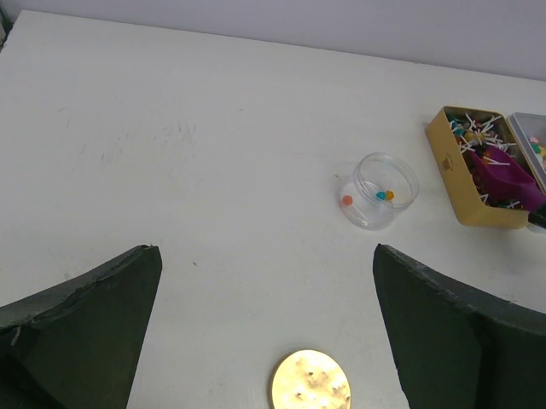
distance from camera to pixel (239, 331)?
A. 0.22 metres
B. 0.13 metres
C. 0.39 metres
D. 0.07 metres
C.
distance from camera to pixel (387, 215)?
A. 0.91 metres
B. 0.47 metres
B.
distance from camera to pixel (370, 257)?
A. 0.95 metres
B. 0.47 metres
B.
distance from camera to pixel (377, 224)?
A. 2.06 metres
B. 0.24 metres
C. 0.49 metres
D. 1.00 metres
C.
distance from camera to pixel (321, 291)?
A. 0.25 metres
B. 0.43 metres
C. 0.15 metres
B.
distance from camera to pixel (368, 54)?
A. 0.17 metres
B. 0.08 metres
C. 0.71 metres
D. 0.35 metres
C.
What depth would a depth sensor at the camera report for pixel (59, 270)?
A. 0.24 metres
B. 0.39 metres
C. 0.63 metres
B.
